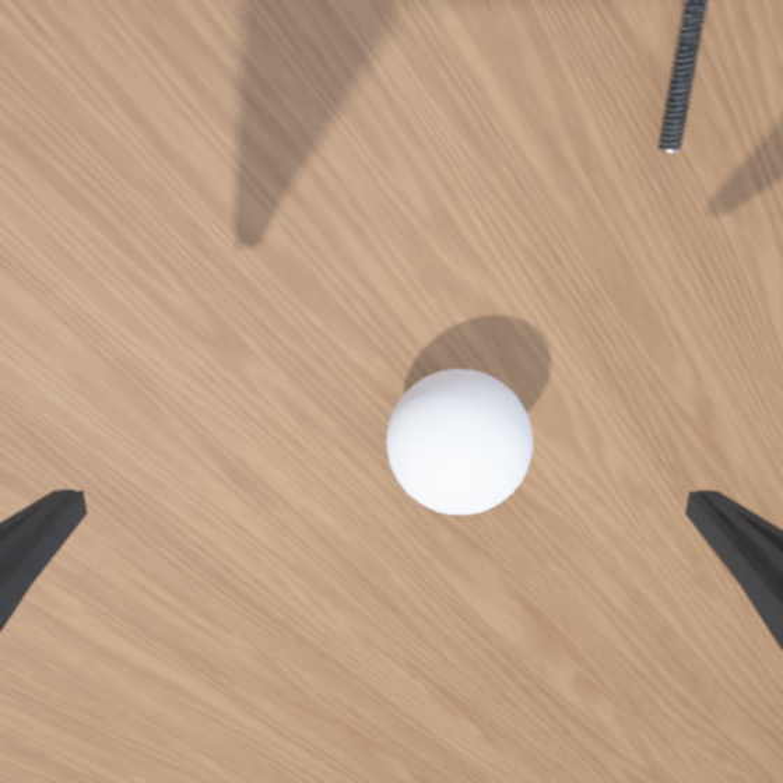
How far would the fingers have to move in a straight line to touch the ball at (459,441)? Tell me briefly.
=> The ball at (459,441) lies roughly 4.8 cm from the fingertips.
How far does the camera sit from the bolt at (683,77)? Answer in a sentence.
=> The z-distance from the camera to the bolt at (683,77) is 15.9 cm.
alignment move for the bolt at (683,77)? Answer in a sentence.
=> Along its own axes, the gripper should go toward the bolt at (683,77) by 7.0 cm to the right and 7.5 cm up.
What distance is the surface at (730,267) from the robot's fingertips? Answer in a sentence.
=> The straight-line distance between the gripper tips and the surface at (730,267) is 13.1 cm.
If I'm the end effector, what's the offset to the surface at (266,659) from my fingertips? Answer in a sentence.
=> Using the gripper's own axes, the move from the fingertips to the surface at (266,659) is 4.5 cm to the left, 12.0 cm down and 9.0 cm forward.
